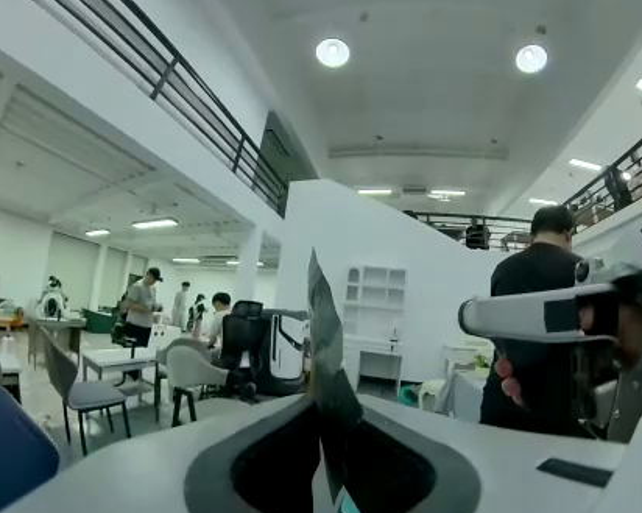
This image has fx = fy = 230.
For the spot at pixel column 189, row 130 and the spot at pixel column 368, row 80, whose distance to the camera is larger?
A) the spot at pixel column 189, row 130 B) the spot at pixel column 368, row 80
B
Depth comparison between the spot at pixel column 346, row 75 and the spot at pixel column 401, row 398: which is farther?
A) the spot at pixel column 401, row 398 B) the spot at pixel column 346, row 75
B
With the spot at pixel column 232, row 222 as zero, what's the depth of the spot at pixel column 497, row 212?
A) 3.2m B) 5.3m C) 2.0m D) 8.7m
A
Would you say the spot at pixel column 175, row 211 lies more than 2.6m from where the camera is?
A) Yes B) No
A
